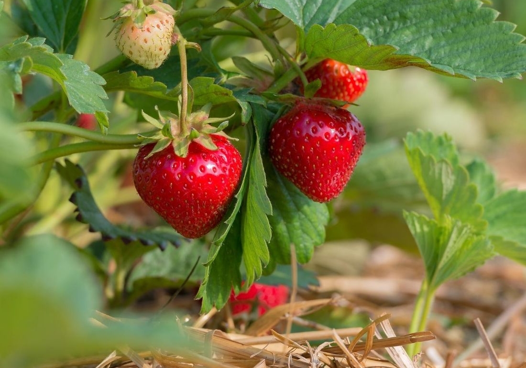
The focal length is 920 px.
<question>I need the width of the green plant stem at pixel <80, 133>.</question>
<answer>roughly 0.3 cm</answer>
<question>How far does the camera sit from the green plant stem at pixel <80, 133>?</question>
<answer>Depth: 29.2 cm.</answer>
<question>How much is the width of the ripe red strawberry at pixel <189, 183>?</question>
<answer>About 3.3 cm, judging by the image.</answer>
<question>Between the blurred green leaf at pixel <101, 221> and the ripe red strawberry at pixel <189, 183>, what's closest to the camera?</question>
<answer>The nearer one is the ripe red strawberry.</answer>
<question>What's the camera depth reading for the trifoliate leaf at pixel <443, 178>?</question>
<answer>Roughly 35.0 cm.</answer>
